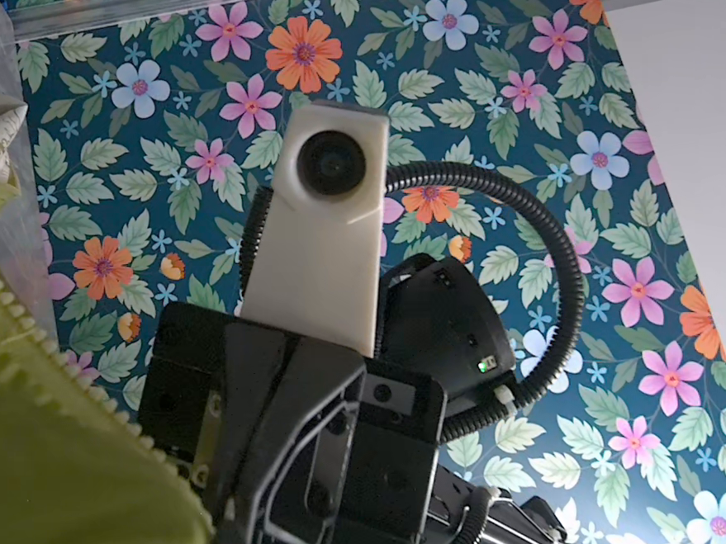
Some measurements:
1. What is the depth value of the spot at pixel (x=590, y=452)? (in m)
0.901 m
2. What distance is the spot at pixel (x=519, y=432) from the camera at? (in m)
0.877 m
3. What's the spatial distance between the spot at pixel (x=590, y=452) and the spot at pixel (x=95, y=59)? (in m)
0.902 m
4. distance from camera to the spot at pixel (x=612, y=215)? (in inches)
37.2 in
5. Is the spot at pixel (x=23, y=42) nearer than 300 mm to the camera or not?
no
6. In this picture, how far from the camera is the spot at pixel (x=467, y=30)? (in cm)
90.7 cm
